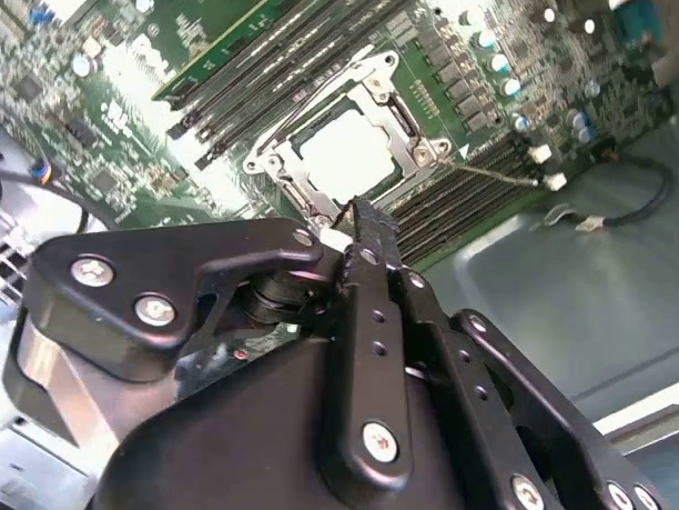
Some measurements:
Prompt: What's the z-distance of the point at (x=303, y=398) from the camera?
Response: 7cm

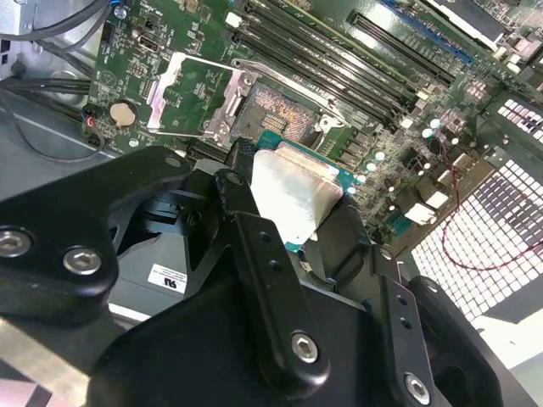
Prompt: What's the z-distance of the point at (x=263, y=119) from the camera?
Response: 27cm

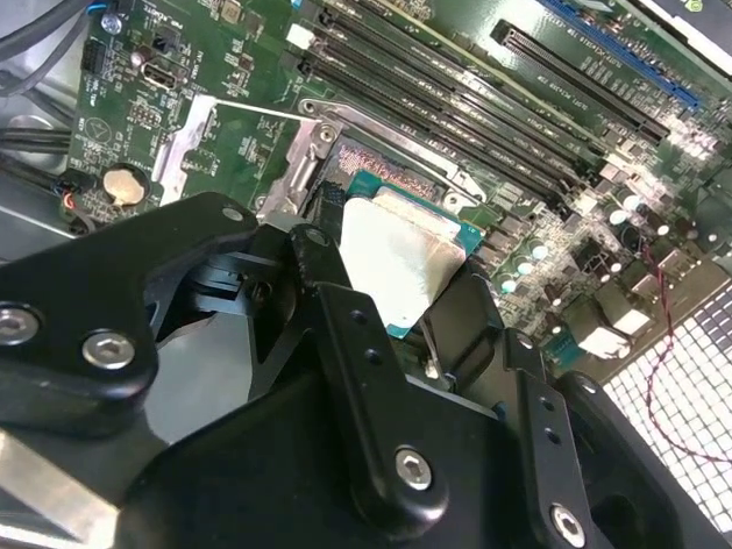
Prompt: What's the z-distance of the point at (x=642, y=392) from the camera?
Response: 24cm

